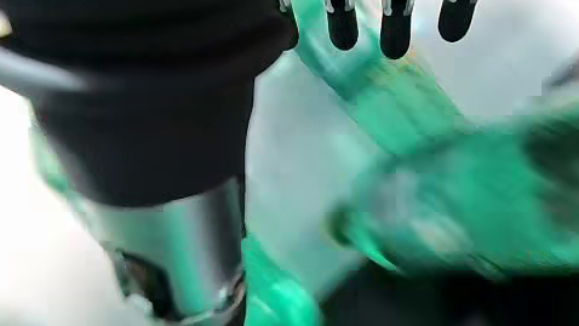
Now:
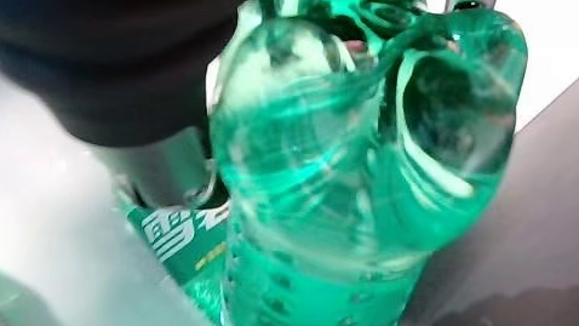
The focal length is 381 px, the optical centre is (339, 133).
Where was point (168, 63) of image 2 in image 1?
on the gripper
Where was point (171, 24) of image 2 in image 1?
on the gripper
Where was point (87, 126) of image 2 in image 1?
on the gripper
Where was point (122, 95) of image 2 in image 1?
on the gripper
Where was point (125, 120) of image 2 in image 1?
on the gripper
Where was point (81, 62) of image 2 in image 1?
on the gripper
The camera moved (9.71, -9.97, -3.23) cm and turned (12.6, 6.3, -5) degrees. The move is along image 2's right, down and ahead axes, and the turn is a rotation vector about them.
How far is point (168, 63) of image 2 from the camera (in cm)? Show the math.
Same point in image 1: it moves with the camera, so can't triangulate
Estimated depth ≈ 6.8 cm
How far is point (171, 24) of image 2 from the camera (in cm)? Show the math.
Same point in image 1: it moves with the camera, so can't triangulate
Estimated depth ≈ 6.1 cm
